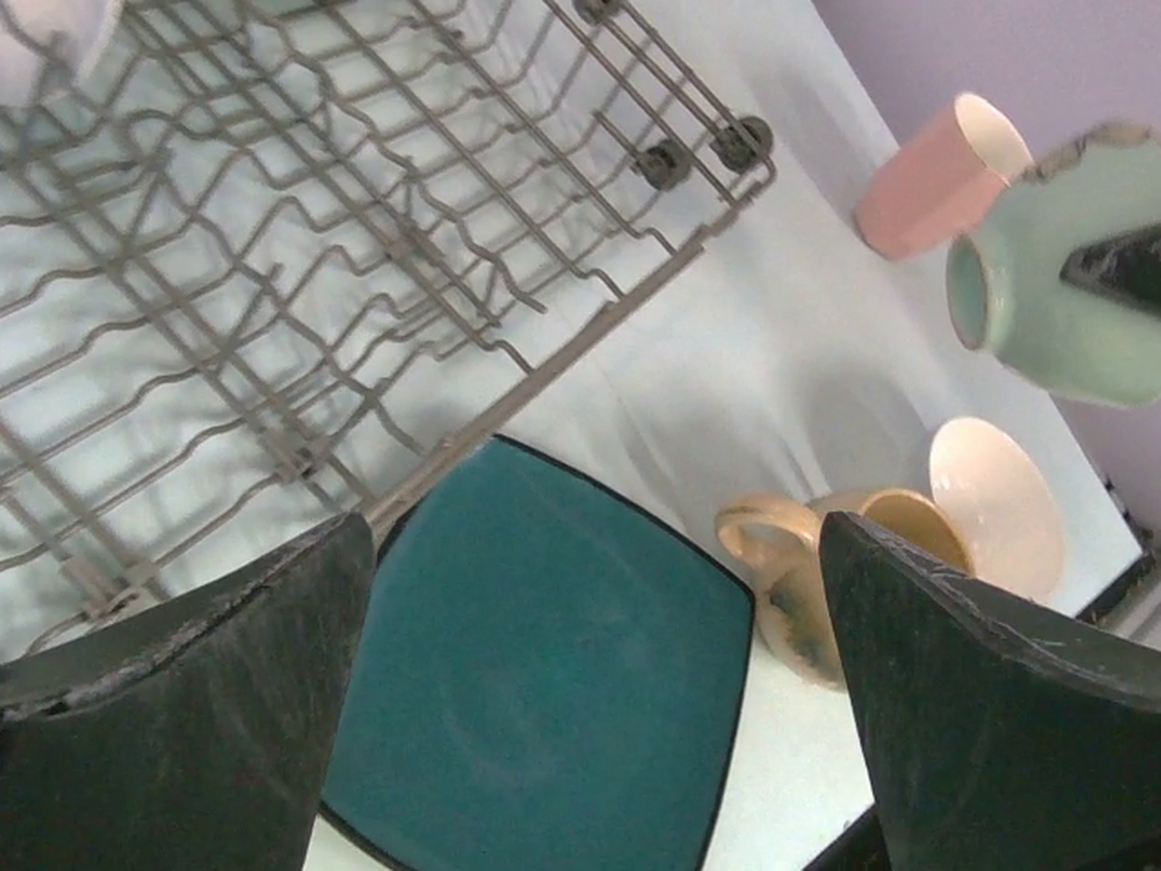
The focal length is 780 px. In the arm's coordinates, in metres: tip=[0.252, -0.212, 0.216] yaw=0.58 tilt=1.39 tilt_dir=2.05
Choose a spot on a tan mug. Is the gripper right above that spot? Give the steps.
Tan mug: pixel (764, 525)
Going straight down, the gripper lands at: (352, 695)
Offset right in the picture ≈ 0.172 m
Offset up in the picture ≈ 0.083 m
Picture right, in the arm's axes = (cos(yaw), sin(yaw)) = (cos(0.58), sin(0.58)) = (0.836, 0.548)
Picture up, in the arm's axes = (-sin(yaw), cos(yaw)) = (-0.548, 0.836)
Move = offset right × picture right + offset up × picture up = 0.172 × (0.836, 0.548) + 0.083 × (-0.548, 0.836) = (0.098, 0.164) m
New position = tip + move = (0.252, -0.212) + (0.098, 0.164) = (0.350, -0.048) m
Distance to move = √(0.098² + 0.164²) = 0.191 m
Lined up (within 0.02 m)? 0.191 ≥ 0.02, so no
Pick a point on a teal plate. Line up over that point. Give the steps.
Teal plate: pixel (536, 739)
Going straight down, the gripper lands at: (352, 695)
Offset right in the picture ≈ 0.076 m
Offset up in the picture ≈ -0.014 m
Picture right, in the arm's axes = (cos(yaw), sin(yaw)) = (cos(0.58), sin(0.58)) = (0.836, 0.548)
Picture up, in the arm's axes = (-sin(yaw), cos(yaw)) = (-0.548, 0.836)
Move = offset right × picture right + offset up × picture up = 0.076 × (0.836, 0.548) + (-0.014) × (-0.548, 0.836) = (0.071, 0.030) m
New position = tip + move = (0.252, -0.212) + (0.071, 0.030) = (0.323, -0.182) m
Distance to move = √(0.071² + 0.030²) = 0.077 m
Lined up already (within 0.02 m)? 0.077 ≥ 0.02, so no
